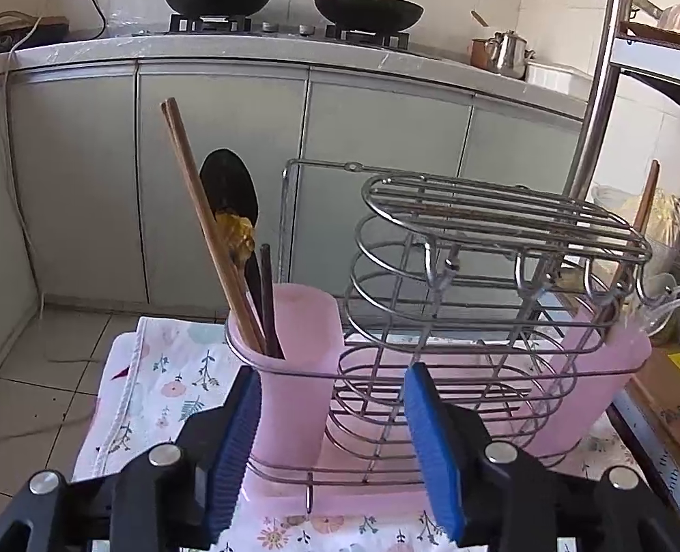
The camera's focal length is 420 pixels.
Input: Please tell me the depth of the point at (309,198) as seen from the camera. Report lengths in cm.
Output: 100.2
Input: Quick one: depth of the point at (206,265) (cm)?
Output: 106.6
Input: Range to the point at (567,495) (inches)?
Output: 2.7
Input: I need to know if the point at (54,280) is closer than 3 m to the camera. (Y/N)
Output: Y
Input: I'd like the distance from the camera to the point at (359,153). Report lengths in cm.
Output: 95.4
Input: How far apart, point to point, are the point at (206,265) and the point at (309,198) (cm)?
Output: 32.5
